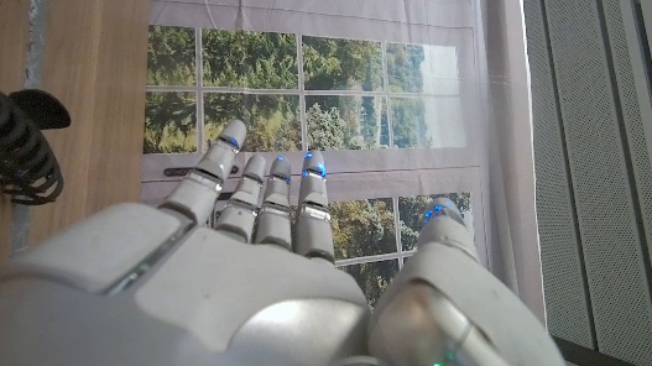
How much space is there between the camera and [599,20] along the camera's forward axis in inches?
43.64

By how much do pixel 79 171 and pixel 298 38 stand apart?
444mm

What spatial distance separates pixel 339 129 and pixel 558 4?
135.2 cm

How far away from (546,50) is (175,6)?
1.53m

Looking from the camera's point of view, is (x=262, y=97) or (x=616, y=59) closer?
(x=262, y=97)

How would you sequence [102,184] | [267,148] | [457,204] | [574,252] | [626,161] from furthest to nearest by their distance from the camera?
1. [574,252]
2. [626,161]
3. [457,204]
4. [267,148]
5. [102,184]

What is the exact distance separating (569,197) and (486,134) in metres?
0.84

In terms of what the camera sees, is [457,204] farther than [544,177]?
No

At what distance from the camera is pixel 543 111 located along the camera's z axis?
4.227ft

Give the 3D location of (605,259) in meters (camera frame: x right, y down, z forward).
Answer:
(1.076, 0.270, 1.094)

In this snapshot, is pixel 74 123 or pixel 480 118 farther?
pixel 480 118

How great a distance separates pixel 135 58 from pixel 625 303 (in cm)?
163.9

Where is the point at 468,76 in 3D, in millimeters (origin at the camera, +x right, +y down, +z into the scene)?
(349, -244, 685)

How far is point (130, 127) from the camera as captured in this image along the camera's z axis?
42.2cm

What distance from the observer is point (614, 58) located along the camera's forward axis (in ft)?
3.49

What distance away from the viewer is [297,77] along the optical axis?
0.57 metres

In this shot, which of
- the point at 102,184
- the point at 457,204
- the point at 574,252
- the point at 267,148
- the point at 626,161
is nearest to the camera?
the point at 102,184

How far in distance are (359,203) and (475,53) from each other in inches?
18.42

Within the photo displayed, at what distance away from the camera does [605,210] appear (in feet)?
3.58

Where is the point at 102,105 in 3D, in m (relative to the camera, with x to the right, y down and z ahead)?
(-0.279, -0.089, 0.337)

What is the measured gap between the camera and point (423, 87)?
65.0cm

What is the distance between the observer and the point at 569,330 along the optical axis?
1.21 meters

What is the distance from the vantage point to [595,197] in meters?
1.12
